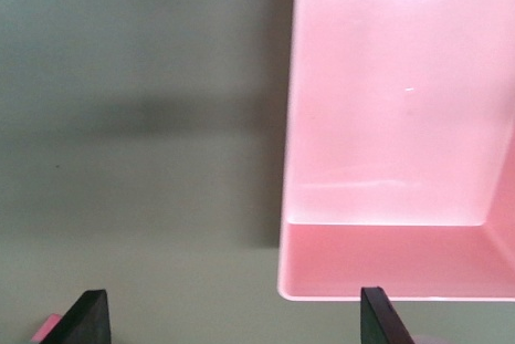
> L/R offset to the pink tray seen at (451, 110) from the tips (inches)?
Right: 7.6 in.
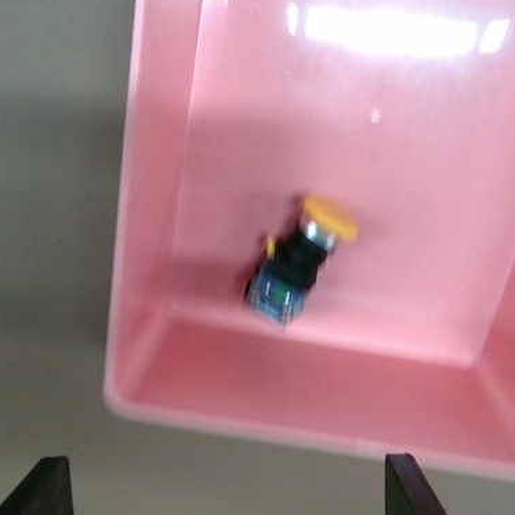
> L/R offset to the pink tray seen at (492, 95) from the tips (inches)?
Right: 5.7 in.
